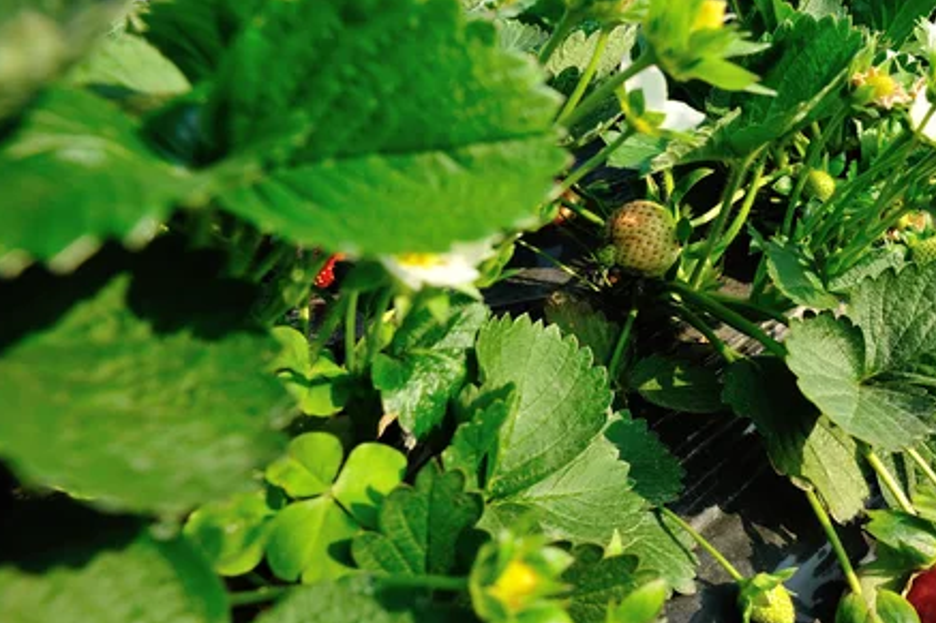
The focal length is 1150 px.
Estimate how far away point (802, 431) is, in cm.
25.5
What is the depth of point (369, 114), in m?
0.152
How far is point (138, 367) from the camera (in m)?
0.143
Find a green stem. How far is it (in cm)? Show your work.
Location: (729, 317)
Opposite edges: (671, 283), (784, 352)
Size in pixels = sqrt((784 - 671)**2 + (352 - 283)**2) = 132 px
True size ~ 3.2 cm
Depth = focal length * true size / size in pixels = 1150 * 3.2 / 132 = 27.9 cm
